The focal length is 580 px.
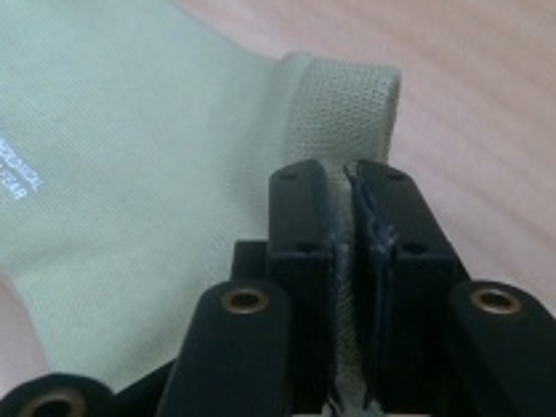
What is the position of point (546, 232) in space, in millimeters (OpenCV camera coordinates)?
(78, 7, 168)

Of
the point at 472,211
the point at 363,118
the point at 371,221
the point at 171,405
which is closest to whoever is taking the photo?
the point at 171,405

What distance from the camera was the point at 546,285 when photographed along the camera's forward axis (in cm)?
16.2

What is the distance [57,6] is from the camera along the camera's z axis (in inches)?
6.42

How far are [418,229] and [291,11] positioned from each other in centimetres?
14.8

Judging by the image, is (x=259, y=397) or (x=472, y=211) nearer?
(x=259, y=397)

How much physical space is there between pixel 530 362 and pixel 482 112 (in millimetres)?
139

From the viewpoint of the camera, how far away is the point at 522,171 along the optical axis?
17.7 centimetres

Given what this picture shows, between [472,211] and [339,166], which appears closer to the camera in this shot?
[339,166]

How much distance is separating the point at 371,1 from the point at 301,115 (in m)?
0.12

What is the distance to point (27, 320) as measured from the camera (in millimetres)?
162

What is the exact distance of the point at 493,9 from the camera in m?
0.20

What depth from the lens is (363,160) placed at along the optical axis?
0.328 ft

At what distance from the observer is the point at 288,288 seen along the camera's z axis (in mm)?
75

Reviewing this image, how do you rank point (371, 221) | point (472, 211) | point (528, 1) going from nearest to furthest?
point (371, 221) < point (472, 211) < point (528, 1)

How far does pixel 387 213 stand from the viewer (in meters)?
0.08

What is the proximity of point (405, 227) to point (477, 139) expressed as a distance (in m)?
0.12

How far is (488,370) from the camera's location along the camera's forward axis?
0.201 ft

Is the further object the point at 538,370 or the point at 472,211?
the point at 472,211

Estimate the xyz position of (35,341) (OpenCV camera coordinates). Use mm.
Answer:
(-66, 36, 159)

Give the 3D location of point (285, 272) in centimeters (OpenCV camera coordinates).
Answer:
(0.1, 0.8, 7.5)

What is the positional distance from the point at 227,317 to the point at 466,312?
2.8cm

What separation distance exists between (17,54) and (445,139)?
130 millimetres
